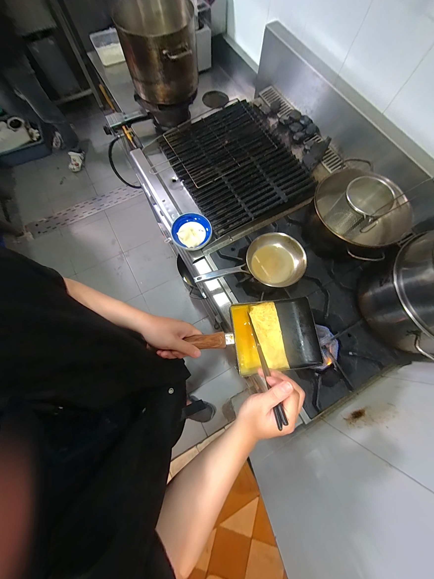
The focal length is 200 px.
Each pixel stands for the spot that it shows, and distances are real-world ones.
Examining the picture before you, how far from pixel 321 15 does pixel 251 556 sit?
2775mm

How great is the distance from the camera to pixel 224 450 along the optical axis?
0.326 m

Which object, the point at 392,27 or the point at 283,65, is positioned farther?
the point at 283,65

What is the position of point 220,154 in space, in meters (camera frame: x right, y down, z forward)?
(0.014, -0.594, 0.862)

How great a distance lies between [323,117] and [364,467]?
1.246m

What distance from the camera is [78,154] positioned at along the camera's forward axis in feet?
6.743

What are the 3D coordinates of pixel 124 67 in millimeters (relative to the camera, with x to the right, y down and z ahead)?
(-680, -1626, 1437)

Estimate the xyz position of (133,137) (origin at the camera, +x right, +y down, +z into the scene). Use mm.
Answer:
(-626, -1141, 1470)

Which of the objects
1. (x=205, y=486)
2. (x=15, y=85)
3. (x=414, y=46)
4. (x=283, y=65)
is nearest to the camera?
(x=205, y=486)

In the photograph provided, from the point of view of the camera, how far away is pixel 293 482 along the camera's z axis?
46.7cm

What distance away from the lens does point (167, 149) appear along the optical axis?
923 mm

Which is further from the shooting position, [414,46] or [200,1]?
[200,1]

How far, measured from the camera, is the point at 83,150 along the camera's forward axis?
6.916ft

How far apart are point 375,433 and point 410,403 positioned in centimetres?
12.2

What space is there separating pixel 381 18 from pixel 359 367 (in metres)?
1.124

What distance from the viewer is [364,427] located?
488mm

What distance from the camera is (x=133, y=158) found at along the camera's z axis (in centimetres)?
93.1

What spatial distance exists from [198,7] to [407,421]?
2.263 metres

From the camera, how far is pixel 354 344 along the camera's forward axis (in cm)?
65.3

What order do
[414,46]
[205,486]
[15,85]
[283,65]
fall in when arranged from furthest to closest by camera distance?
[15,85]
[283,65]
[414,46]
[205,486]

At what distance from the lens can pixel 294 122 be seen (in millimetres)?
892

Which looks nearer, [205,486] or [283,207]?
[205,486]

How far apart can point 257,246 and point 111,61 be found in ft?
5.960
